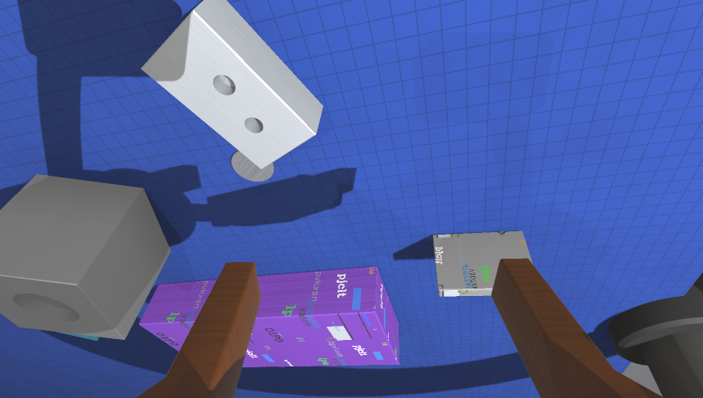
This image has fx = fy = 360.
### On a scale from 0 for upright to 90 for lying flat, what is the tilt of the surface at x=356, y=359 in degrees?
Approximately 90 deg

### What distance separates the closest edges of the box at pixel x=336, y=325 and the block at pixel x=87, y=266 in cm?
Approximately 4.2 cm

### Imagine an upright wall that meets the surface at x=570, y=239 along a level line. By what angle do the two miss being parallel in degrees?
Approximately 90 deg

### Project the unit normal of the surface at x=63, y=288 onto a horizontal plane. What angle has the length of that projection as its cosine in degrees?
Approximately 90 deg

